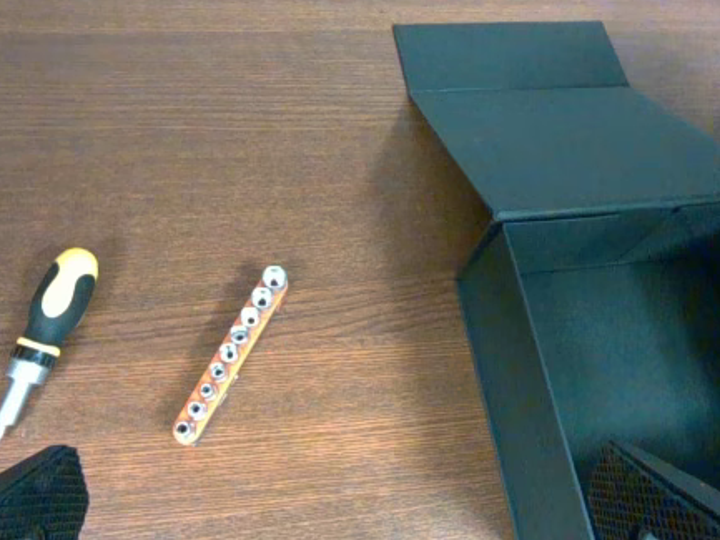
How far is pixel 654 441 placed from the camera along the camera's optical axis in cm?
35.0

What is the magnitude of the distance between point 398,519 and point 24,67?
42.6 centimetres

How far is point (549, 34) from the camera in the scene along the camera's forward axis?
500 millimetres

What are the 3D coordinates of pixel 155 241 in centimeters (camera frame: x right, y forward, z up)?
(-13.9, 36.3, 1.9)

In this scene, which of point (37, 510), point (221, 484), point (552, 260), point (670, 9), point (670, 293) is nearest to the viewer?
point (37, 510)

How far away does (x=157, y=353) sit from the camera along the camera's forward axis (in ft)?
1.089

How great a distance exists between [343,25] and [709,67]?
1.119ft

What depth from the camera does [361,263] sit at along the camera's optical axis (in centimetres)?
37.7

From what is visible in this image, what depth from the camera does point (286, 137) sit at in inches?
16.32

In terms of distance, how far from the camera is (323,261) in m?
0.374

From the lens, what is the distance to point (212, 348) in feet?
1.108

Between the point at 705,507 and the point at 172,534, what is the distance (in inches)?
11.49

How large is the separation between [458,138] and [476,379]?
168 millimetres

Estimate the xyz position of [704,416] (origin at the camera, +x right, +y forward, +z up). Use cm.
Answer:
(22.9, 36.2, -9.8)

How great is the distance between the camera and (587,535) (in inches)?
9.84

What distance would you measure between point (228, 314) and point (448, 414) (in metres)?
0.154

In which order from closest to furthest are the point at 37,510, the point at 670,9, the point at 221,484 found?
the point at 37,510 < the point at 221,484 < the point at 670,9

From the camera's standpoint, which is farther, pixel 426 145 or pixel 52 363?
pixel 426 145

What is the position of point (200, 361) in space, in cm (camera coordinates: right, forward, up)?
(-10.0, 33.3, -5.7)

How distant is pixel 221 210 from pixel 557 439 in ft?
0.848

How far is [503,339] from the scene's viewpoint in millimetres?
319

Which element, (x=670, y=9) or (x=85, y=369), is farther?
(x=670, y=9)
